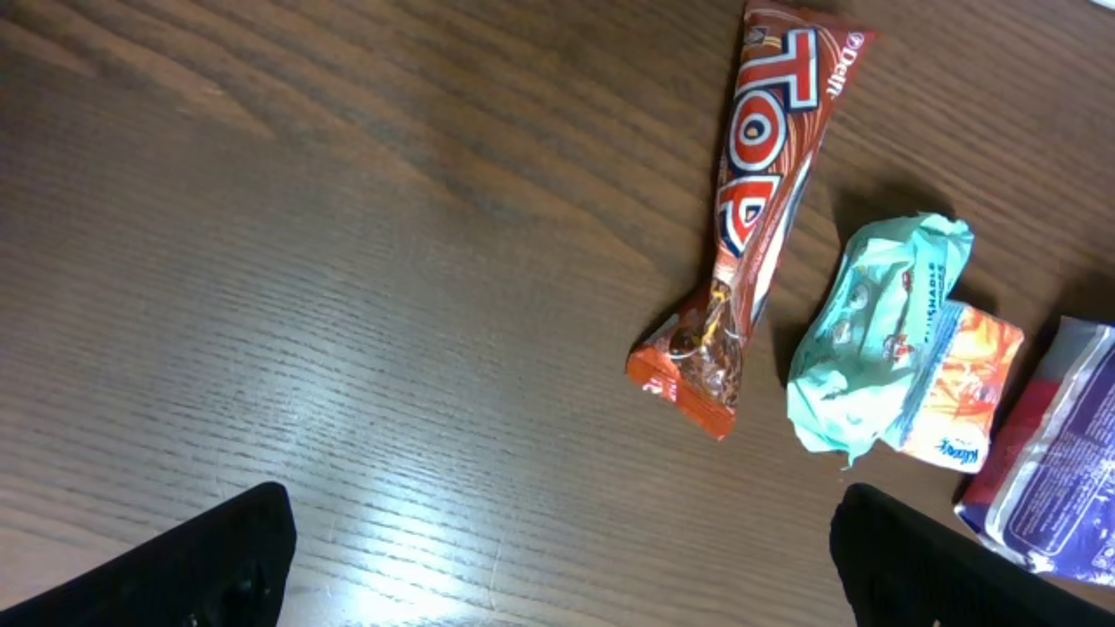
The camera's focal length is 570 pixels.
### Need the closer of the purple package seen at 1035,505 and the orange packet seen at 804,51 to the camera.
Pretty sure it's the orange packet.

